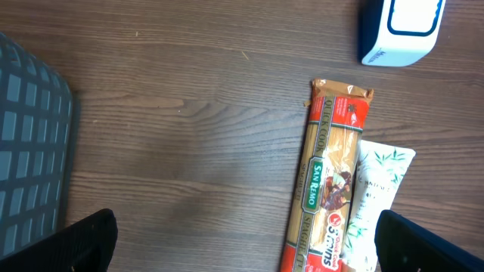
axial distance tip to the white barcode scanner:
12.2 in
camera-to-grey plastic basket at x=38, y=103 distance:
10.7 in
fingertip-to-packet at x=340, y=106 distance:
12.2 in
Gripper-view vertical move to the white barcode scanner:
Up
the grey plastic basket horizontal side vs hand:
Left
